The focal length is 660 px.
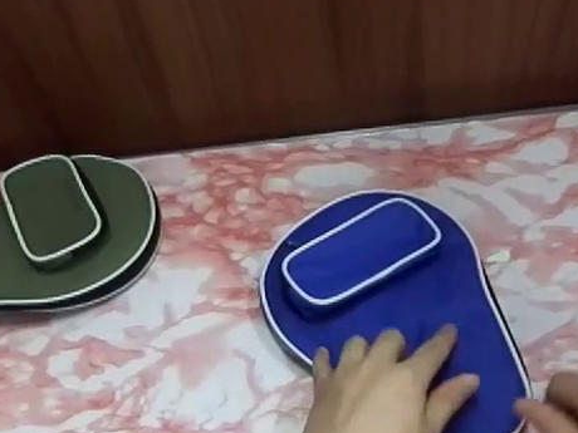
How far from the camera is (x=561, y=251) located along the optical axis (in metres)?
0.620

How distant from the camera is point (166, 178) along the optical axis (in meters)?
0.759

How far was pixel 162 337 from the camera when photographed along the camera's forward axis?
2.024ft

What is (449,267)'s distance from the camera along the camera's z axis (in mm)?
570

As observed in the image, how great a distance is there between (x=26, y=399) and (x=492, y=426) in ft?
1.323

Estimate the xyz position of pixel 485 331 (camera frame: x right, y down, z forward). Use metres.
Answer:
(0.160, 0.093, 0.523)

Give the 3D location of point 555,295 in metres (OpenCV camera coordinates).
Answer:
(0.246, 0.073, 0.590)

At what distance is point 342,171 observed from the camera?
28.76 inches

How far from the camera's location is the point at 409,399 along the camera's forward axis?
1.430 ft

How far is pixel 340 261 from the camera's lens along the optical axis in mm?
576

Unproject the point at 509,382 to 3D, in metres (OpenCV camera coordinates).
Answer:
(0.170, 0.127, 0.491)

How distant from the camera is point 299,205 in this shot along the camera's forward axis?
707mm

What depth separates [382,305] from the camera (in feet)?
1.835
